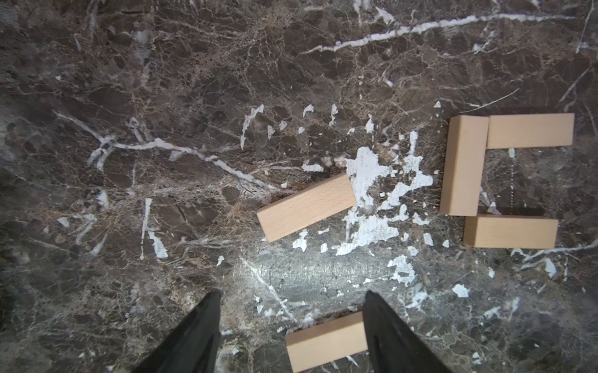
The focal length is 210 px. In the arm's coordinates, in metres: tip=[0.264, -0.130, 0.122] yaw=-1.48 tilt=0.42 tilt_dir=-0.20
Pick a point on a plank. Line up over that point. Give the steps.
Plank: pixel (491, 231)
Going straight down, the gripper lands at: (279, 238)
Error right in the picture ≈ 0.211 m
Error up in the picture ≈ 0.001 m
Picture right, in the arm's axes = (cos(yaw), sin(yaw)) = (cos(-1.48), sin(-1.48)) = (0.091, -0.996)
Picture up, in the arm's axes = (-sin(yaw), cos(yaw)) = (0.996, 0.091)
Move = error right · picture right + error up · picture up = 0.211 · (0.091, -0.996) + 0.001 · (0.996, 0.091) = (0.020, -0.210) m
Target = tip + move = (0.264, -0.130) + (0.020, -0.210) = (0.284, -0.340) m
Length of the move = √(0.020² + (-0.210)²) = 0.211 m
Already lined up (within 0.02 m)? 0.211 ≥ 0.02, so no
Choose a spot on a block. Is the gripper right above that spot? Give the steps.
Block: pixel (468, 128)
Going straight down, the gripper lands at: (279, 238)
Error right in the picture ≈ 0.178 m
Error up in the picture ≈ 0.094 m
Picture right, in the arm's axes = (cos(yaw), sin(yaw)) = (cos(-1.48), sin(-1.48)) = (0.091, -0.996)
Picture up, in the arm's axes = (-sin(yaw), cos(yaw)) = (0.996, 0.091)
Move = error right · picture right + error up · picture up = 0.178 · (0.091, -0.996) + 0.094 · (0.996, 0.091) = (0.110, -0.169) m
Target = tip + move = (0.264, -0.130) + (0.110, -0.169) = (0.374, -0.299) m
Length of the move = √(0.110² + (-0.169)²) = 0.202 m
Lined up (within 0.02 m)? 0.202 ≥ 0.02, so no
